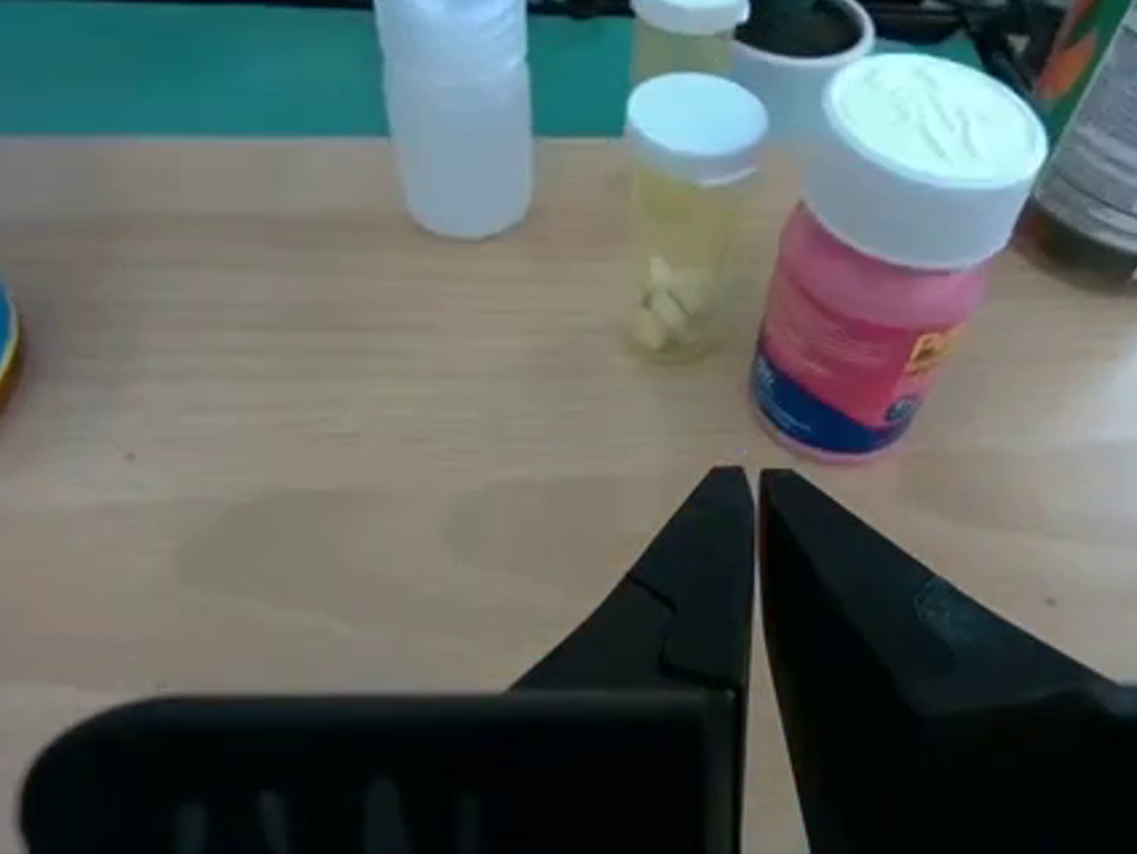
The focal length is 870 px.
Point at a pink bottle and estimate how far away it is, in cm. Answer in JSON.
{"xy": [926, 148], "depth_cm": 13.6}
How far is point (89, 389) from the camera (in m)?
0.178
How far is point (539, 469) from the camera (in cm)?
17.8
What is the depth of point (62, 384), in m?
0.178
